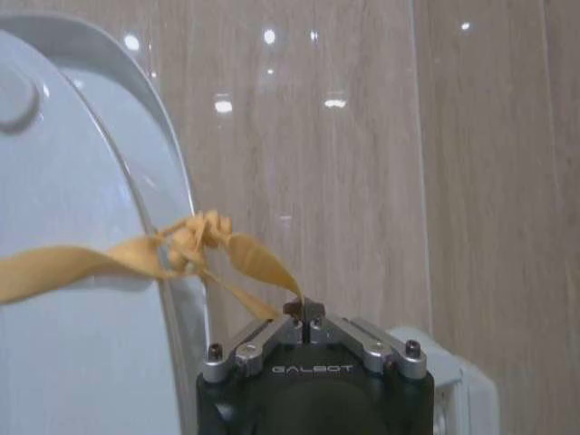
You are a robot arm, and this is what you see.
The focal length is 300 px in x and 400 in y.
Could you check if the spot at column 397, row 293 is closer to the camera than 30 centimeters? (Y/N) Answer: N
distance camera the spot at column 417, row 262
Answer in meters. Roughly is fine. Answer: ~0.54 meters
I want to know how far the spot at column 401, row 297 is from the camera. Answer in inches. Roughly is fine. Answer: ~21 inches
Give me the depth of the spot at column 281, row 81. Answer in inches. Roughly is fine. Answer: ~22 inches
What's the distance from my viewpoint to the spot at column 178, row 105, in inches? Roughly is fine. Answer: ~21 inches
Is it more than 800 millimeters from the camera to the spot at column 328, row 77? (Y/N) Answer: N
